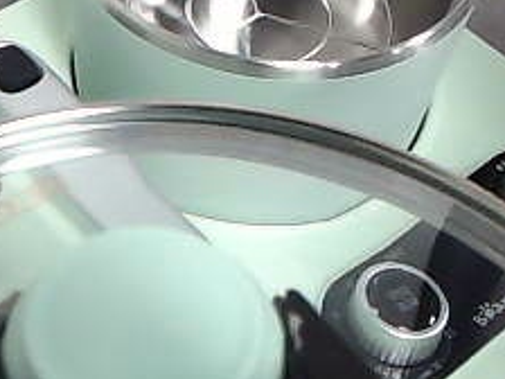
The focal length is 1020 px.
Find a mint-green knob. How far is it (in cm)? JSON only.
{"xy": [140, 346], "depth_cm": 10.5}
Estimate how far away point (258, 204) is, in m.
0.389
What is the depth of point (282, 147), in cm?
18.7
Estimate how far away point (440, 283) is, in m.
0.366
